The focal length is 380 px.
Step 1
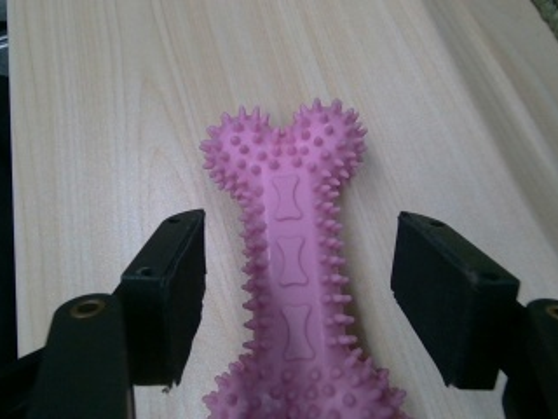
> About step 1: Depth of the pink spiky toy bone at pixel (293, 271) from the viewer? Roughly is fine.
That's 115 millimetres.
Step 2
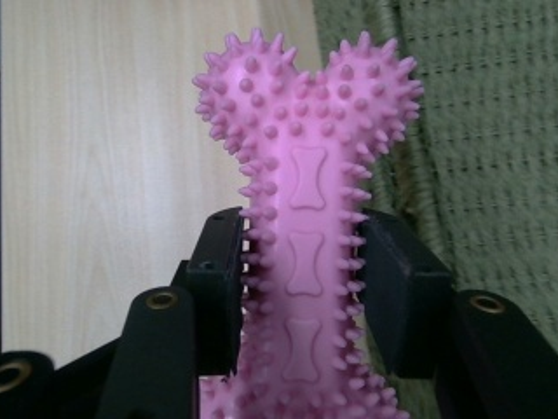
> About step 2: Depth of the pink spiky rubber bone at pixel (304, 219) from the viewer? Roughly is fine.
Looks like 81 millimetres.
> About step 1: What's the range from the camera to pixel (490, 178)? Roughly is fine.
About 148 millimetres from the camera.
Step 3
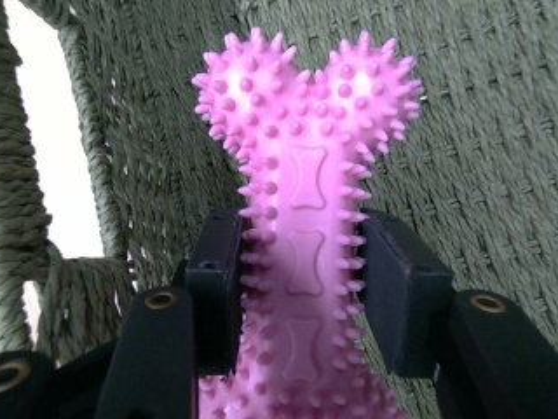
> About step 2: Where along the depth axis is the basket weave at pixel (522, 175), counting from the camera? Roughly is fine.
259 millimetres, roughly.
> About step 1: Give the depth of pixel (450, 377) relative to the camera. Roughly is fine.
Roughly 77 millimetres from the viewpoint.
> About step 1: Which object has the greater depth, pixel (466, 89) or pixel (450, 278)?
I'd go with pixel (466, 89).
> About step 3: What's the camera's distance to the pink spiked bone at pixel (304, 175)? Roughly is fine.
The camera is 80 millimetres from the pink spiked bone at pixel (304, 175).
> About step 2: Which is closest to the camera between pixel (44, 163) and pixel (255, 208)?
The closer one is pixel (255, 208).
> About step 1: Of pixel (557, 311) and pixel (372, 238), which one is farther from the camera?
The farther one is pixel (372, 238).
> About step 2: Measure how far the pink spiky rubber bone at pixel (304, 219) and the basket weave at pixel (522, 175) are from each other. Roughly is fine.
239 millimetres
